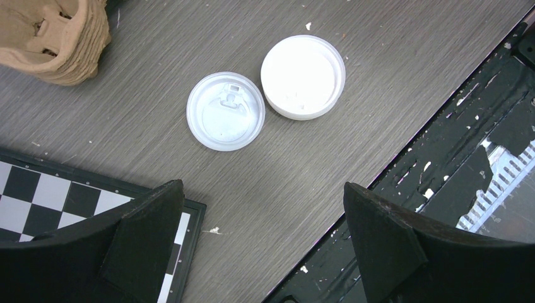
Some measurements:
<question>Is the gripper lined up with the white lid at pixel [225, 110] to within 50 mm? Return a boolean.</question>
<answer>False</answer>
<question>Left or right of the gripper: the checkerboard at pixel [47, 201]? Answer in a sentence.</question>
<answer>It's left for the checkerboard at pixel [47, 201].</answer>
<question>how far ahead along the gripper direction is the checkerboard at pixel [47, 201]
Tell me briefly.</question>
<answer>74 mm more.</answer>
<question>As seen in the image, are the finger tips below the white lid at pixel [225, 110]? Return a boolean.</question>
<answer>True.</answer>
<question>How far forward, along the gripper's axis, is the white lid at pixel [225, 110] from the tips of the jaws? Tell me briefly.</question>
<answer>168 mm.</answer>
